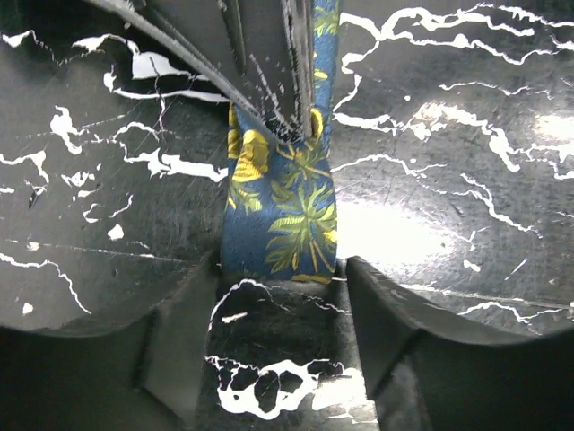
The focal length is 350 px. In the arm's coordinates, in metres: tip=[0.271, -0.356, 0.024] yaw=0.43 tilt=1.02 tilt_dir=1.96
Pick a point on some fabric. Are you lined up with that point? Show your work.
Fabric: pixel (280, 224)
Spot straight below the gripper: (283, 264)
Gap right in the picture ≈ -0.003 m
Gap up in the picture ≈ 0.012 m
Picture right, in the arm's axes = (cos(yaw), sin(yaw)) = (cos(0.43), sin(0.43)) = (0.909, 0.417)
Picture up, in the arm's axes = (-sin(yaw), cos(yaw)) = (-0.417, 0.909)
Move = gap right * picture right + gap up * picture up = -0.003 * (0.909, 0.417) + 0.012 * (-0.417, 0.909) = (-0.008, 0.010) m
Goal = tip + move = (0.271, -0.356) + (-0.008, 0.010) = (0.263, -0.346) m
Length of the move = sqrt((-0.008)^2 + 0.010^2) = 0.013 m
Lined up (within 0.02 m)? 0.013 < 0.02, so yes
